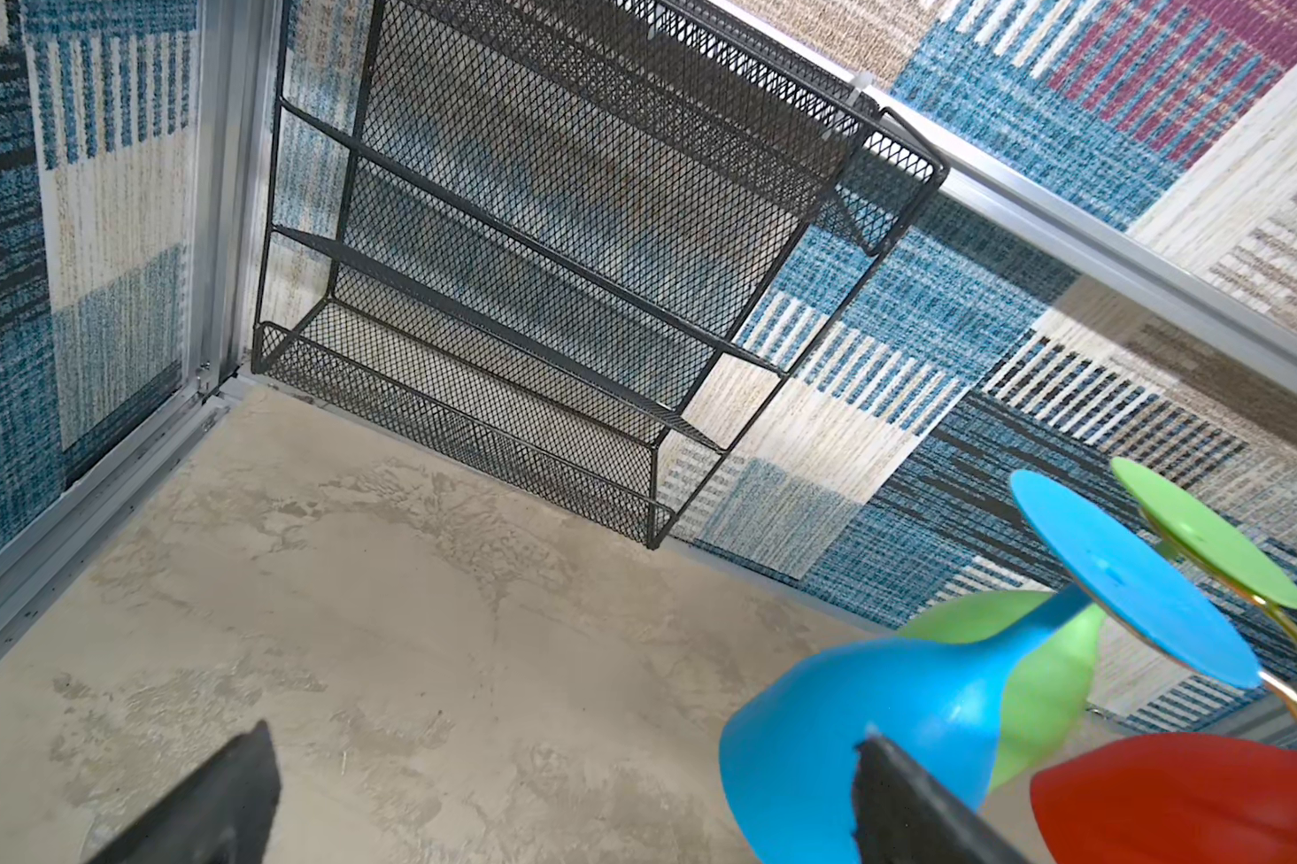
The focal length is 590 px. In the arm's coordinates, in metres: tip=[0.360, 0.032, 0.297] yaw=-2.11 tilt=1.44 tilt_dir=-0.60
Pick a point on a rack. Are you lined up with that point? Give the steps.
Rack: at (592, 151)
Spot straight below the gripper: below the picture
Error right in the picture ≈ 0.026 m
Error up in the picture ≈ 0.433 m
Picture right, in the arm's axes = (cos(yaw), sin(yaw)) = (cos(-2.11), sin(-2.11)) = (-0.513, -0.858)
Picture up, in the arm's axes = (-sin(yaw), cos(yaw)) = (0.858, -0.513)
Move = error right · picture right + error up · picture up = 0.026 · (-0.513, -0.858) + 0.433 · (0.858, -0.513) = (0.358, -0.244) m
Target = tip + move = (0.360, 0.032) + (0.358, -0.244) = (0.718, -0.212) m
Distance to move = √(0.358² + (-0.244)²) = 0.433 m
Lined up (within 0.02 m)? 0.433 ≥ 0.02, so no
